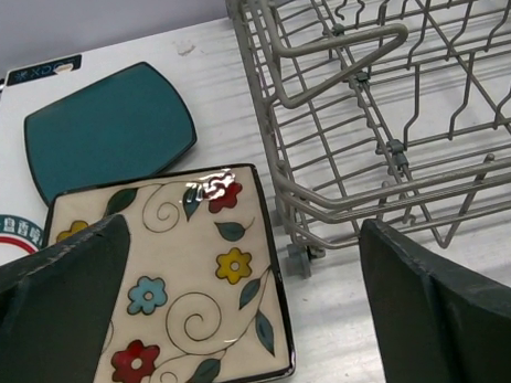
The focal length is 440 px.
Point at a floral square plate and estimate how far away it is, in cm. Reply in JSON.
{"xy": [201, 326], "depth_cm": 35.8}
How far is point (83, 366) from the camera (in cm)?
11.4
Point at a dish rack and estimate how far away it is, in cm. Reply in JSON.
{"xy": [428, 97], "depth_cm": 47.8}
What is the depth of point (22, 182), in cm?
49.7
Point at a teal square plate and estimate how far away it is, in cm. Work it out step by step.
Position in the image: (125, 127)
Opposite edges: (31, 170), (182, 102)
Apparent span = √((182 - 31)² + (170 - 102)²) = 166 px
Physical span ≈ 18.5 cm
Distance = focal length · physical span / apparent span = 440 · 18.5 / 166 = 49.0 cm
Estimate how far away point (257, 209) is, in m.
0.42
